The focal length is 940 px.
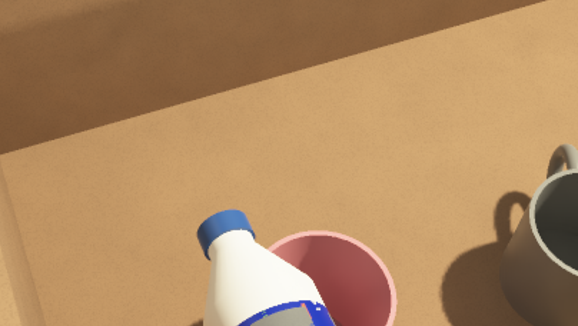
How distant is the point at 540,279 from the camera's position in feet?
1.90

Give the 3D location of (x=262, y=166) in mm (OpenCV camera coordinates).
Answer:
(-19, 3, 677)

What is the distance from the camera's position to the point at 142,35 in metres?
0.63

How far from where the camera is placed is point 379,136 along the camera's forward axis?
0.70m

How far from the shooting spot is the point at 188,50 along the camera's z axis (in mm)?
659

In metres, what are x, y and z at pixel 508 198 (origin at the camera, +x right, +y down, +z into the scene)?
(0.155, 0.025, 0.673)

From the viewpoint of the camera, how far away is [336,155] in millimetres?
686

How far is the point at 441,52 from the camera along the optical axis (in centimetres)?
74.7

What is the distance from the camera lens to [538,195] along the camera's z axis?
58.4 centimetres

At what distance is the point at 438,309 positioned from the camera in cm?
62.1

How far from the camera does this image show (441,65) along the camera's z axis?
73.9 cm

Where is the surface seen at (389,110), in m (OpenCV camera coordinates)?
(0.076, -0.039, 0.711)
